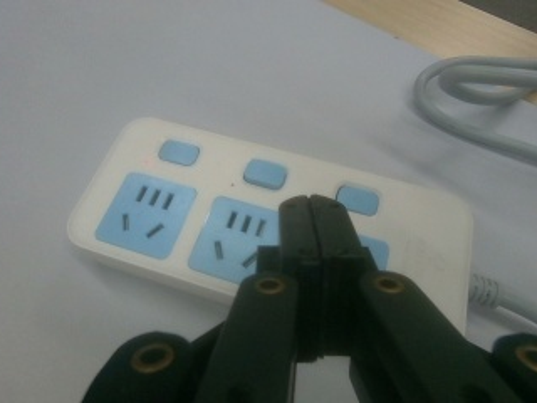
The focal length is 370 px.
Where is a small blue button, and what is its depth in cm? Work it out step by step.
Pixel: (264, 173)
Edge pixels: (246, 169), (286, 179)
Span in pixels = sqrt((286 - 246)^2 + (179 - 169)^2) = 41 px
Real span: about 1.9 cm
Distance = focal length * real span / span in pixels = 370 * 1.9 / 41 = 17.1 cm
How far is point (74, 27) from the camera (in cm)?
25.0
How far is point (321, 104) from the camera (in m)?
0.221
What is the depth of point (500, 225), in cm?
18.7
